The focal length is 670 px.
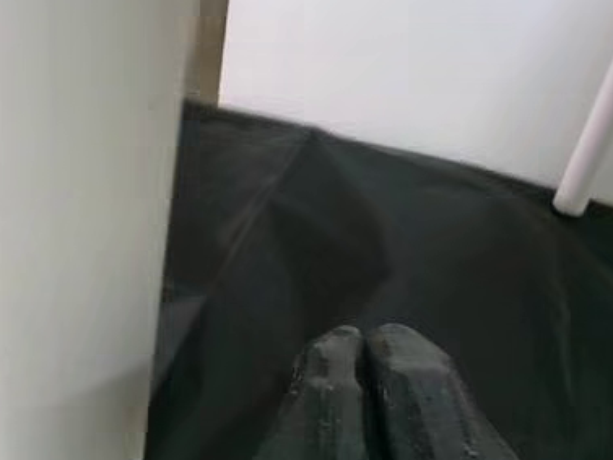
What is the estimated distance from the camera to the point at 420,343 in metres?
0.086

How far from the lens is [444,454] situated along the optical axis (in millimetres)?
65

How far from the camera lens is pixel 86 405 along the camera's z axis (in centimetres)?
9.2

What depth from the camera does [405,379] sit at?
0.246 feet

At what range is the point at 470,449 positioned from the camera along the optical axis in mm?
66

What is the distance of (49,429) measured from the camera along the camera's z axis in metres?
0.092
